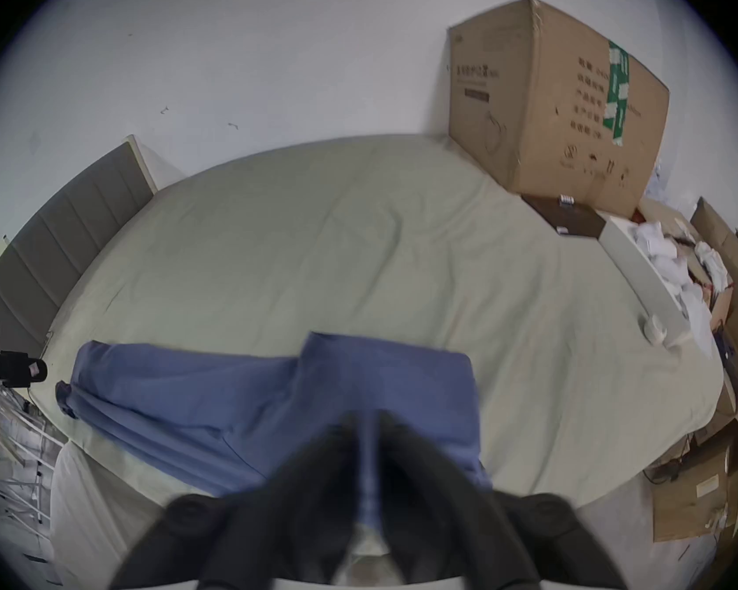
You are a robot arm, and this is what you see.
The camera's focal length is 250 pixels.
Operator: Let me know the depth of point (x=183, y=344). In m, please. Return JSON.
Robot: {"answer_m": 0.277}
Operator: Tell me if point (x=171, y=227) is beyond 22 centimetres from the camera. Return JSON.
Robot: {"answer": true}
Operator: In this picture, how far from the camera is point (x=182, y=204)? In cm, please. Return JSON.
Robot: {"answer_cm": 65.4}
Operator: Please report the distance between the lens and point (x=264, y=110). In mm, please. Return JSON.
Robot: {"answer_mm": 807}
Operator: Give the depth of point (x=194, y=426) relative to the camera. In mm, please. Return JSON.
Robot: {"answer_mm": 190}
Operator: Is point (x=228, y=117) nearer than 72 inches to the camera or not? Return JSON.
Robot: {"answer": true}
